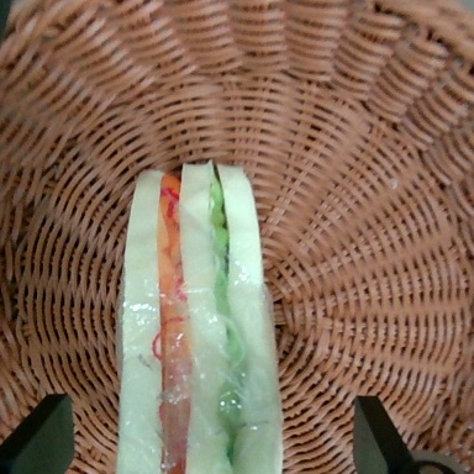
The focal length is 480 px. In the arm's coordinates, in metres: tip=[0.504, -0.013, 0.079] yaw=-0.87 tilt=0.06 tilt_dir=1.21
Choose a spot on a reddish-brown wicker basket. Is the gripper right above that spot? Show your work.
Reddish-brown wicker basket: pixel (447, 243)
Spot straight below the gripper: (217, 402)
Gap right in the image ~ 0.100 m
Gap up in the image ~ 0.048 m
Image right, in the arm's axes = (cos(yaw), sin(yaw)) = (cos(-0.87), sin(-0.87)) = (0.645, -0.764)
Image up, in the arm's axes = (-sin(yaw), cos(yaw)) = (0.764, 0.645)
Move = gap right * image right + gap up * image up = 0.100 * (0.645, -0.764) + 0.048 * (0.764, 0.645) = (0.101, -0.045) m
New position = tip + move = (0.504, -0.013) + (0.101, -0.045) = (0.605, -0.058) m
Distance to move = sqrt(0.101**2 + (-0.045)**2) = 0.111 m
Lined up (within 0.02 m)? 0.111 >= 0.02, so no
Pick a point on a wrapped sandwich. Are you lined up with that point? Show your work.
Wrapped sandwich: pixel (196, 367)
Spot straight below the gripper: (217, 402)
Gap right in the image ~ -0.005 m
Gap up in the image ~ 0.017 m
Image right, in the arm's axes = (cos(yaw), sin(yaw)) = (cos(-0.87), sin(-0.87)) = (0.645, -0.764)
Image up, in the arm's axes = (-sin(yaw), cos(yaw)) = (0.764, 0.645)
Move = gap right * image right + gap up * image up = -0.005 * (0.645, -0.764) + 0.017 * (0.764, 0.645) = (0.010, 0.015) m
New position = tip + move = (0.504, -0.013) + (0.010, 0.015) = (0.514, 0.002) m
Distance to move = sqrt(0.010**2 + 0.015**2) = 0.018 m
Lined up (within 0.02 m)? 0.018 < 0.02, so yes
